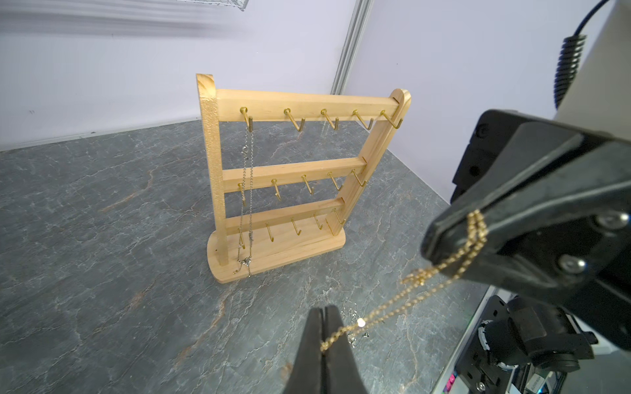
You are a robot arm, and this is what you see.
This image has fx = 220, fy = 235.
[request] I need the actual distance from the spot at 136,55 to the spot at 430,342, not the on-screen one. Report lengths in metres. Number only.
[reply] 0.764
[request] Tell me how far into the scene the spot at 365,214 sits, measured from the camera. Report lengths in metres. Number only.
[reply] 0.523
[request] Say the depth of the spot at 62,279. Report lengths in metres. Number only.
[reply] 0.302
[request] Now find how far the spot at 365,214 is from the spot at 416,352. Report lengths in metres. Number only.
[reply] 0.259
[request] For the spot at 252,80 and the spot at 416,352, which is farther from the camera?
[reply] spot at 252,80
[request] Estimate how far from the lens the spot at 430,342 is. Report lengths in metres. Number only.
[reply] 0.376
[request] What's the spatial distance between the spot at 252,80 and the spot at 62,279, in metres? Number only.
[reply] 0.566
